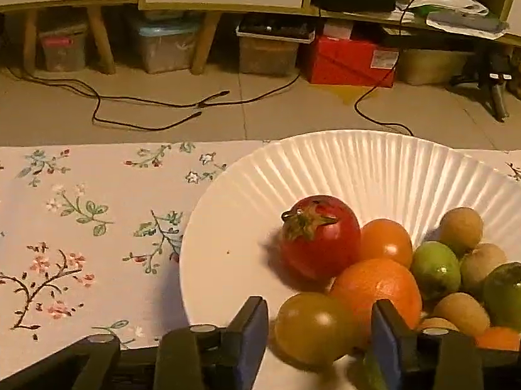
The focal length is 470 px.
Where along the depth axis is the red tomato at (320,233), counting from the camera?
About 20.0 cm from the camera.
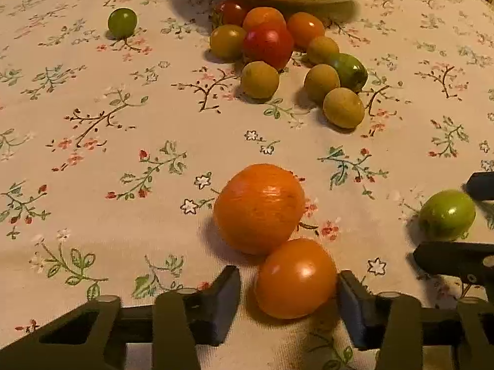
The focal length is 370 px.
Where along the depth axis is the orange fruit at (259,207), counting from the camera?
About 15.6 cm from the camera.
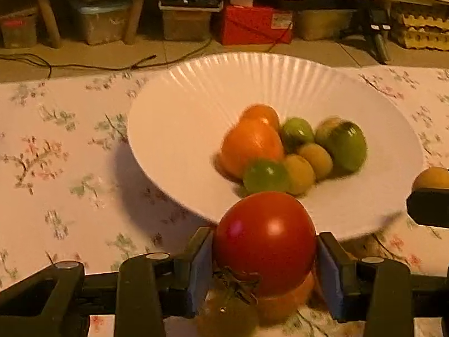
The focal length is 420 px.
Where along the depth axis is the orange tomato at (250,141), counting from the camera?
About 26.9 cm from the camera.
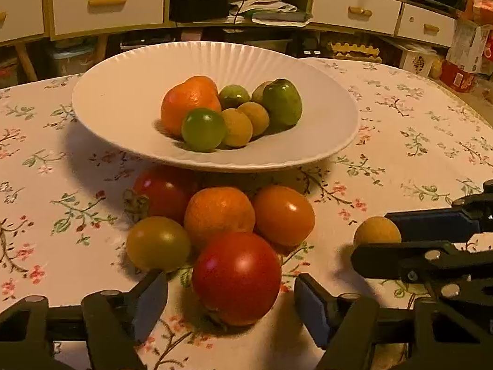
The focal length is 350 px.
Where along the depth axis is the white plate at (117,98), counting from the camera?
About 24.7 cm from the camera.
